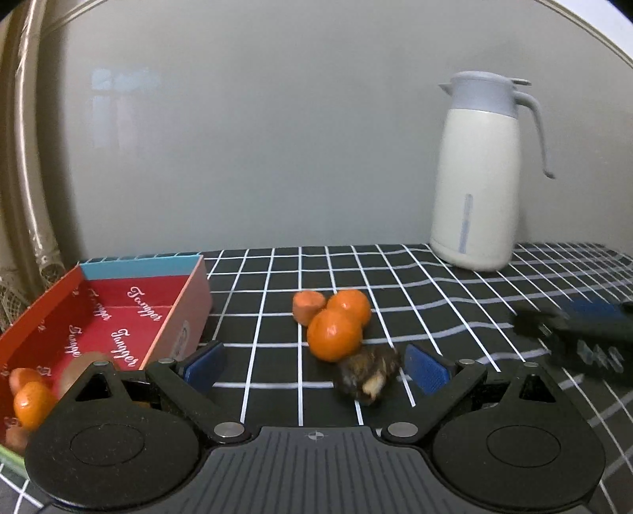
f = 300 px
Taking depth into account, the round tangerine at (335,334) and the jug at (475,211) are 9.8 inches apart.
